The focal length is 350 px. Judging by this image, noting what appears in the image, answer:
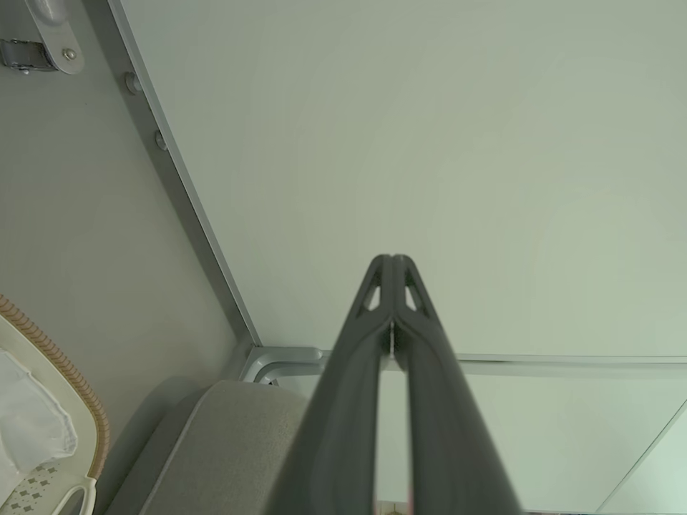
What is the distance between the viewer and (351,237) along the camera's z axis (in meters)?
0.69

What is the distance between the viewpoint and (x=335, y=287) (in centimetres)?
78.3

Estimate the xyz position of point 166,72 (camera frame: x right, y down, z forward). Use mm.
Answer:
(-275, -289, 557)

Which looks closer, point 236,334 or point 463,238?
point 463,238

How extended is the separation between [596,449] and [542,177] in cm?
96.4

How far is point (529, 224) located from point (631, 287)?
0.27 metres

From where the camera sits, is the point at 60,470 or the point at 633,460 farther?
the point at 633,460

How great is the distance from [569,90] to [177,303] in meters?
0.81

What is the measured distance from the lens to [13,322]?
13.34 inches

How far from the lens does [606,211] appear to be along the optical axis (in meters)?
0.55

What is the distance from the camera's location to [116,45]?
601 mm

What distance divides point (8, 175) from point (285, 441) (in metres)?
0.53

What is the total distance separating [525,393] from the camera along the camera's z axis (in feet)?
2.87

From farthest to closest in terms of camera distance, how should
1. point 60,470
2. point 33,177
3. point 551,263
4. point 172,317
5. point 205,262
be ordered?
1. point 205,262
2. point 172,317
3. point 551,263
4. point 33,177
5. point 60,470

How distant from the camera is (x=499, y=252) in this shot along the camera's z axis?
647mm

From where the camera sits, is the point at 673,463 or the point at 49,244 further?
the point at 673,463

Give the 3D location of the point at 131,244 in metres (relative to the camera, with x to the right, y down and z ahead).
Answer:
(-0.371, -0.024, 0.651)

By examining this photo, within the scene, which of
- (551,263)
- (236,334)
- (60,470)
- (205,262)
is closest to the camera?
(60,470)

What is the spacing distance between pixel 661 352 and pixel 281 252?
0.90m

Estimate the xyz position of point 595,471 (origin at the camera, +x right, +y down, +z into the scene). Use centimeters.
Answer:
(83.6, 71.7, 107.2)

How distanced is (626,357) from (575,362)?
117 mm

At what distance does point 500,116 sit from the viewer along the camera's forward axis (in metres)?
0.50

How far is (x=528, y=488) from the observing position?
1194 millimetres
